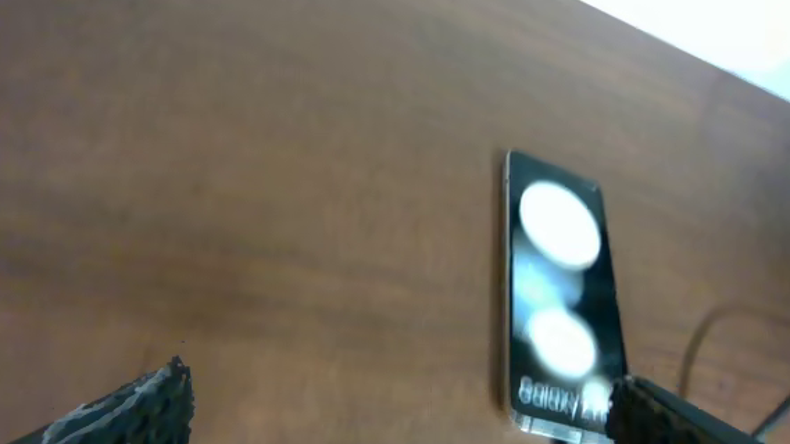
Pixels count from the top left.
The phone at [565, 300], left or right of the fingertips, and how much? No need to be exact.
Should be 8 cm to the right.

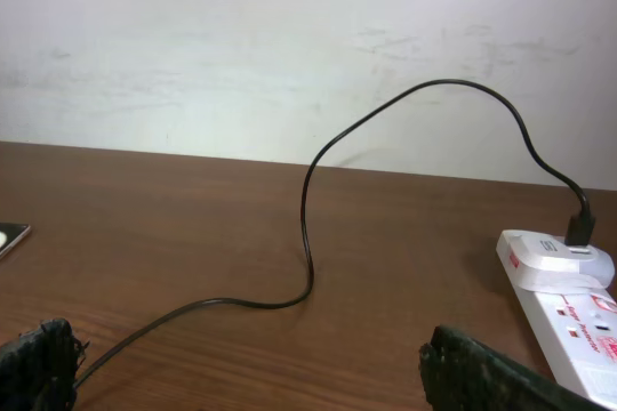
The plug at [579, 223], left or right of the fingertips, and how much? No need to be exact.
Should be 27 cm to the right.

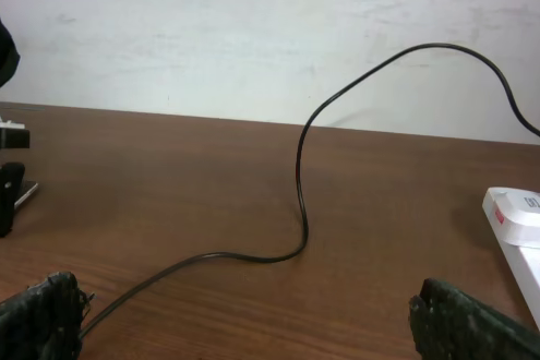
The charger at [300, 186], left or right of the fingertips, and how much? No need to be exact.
Should be 6 cm to the right.

